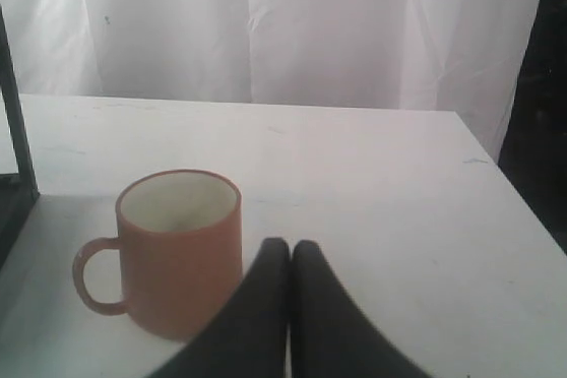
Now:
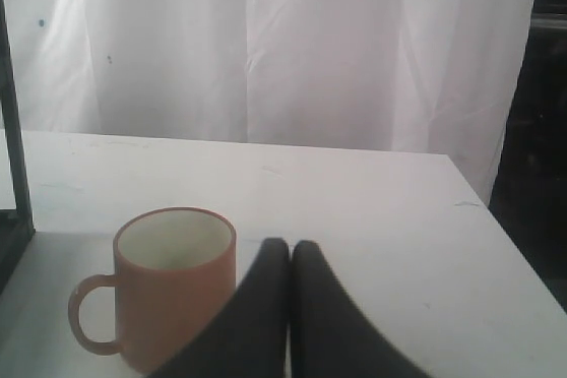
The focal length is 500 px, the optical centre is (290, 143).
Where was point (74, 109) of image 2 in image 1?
[74, 72]
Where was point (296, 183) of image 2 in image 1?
[301, 143]
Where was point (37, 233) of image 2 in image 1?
[41, 196]
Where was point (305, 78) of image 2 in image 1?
[309, 36]
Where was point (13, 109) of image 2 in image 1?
[9, 71]
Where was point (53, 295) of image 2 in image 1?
[59, 258]
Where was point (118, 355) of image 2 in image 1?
[126, 315]
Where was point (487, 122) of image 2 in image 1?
[496, 78]
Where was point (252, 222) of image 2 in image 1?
[256, 182]
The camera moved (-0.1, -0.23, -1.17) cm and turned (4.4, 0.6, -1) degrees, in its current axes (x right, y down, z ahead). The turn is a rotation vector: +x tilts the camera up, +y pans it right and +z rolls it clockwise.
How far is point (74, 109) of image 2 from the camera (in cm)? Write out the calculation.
Same point in image 1: (74, 72)
Lens distortion: small
With the camera's turn undone = (74, 72) rotated by (-4.4, -0.6, 1) degrees = (70, 107)
Parallax in x = 70 - 74 = -4 px, too small to triangulate
Depth by eye: about 82.6 cm
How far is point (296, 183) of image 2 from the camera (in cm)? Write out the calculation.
Same point in image 1: (301, 143)
Lens distortion: small
With the camera's turn undone = (301, 143) rotated by (-4.4, -0.6, 1) degrees = (295, 182)
Parallax in x = 295 - 296 = -1 px, too small to triangulate
Depth by eye: about 63.7 cm
